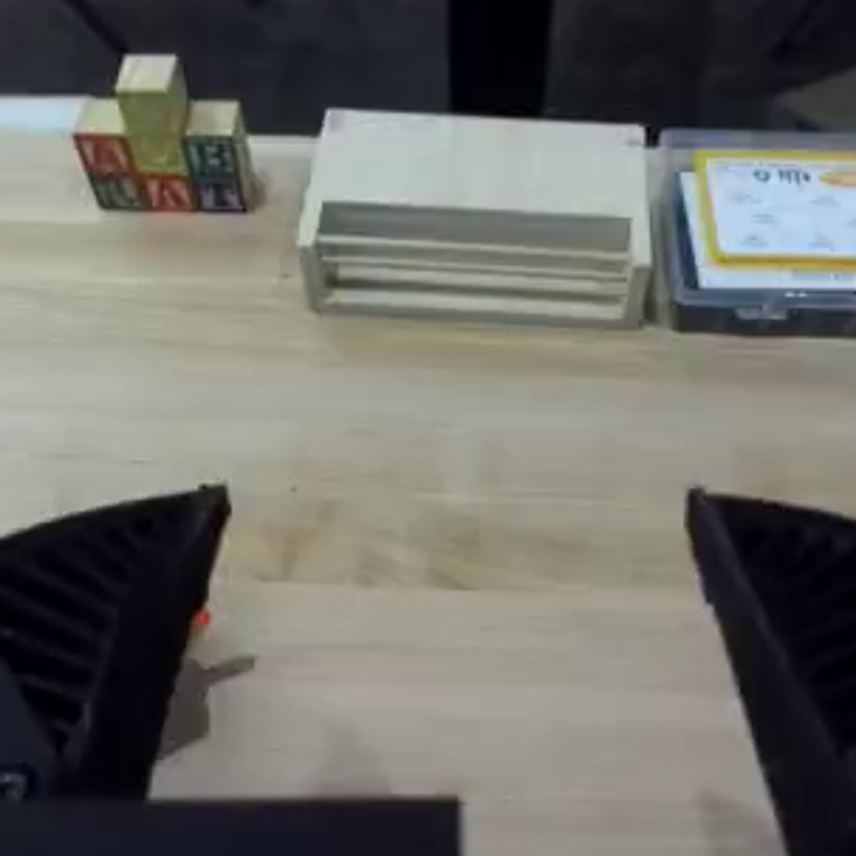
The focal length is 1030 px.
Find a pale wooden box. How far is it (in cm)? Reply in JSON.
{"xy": [476, 216], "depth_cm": 55.6}
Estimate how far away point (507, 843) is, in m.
0.417
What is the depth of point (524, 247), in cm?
56.2
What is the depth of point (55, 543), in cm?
15.9
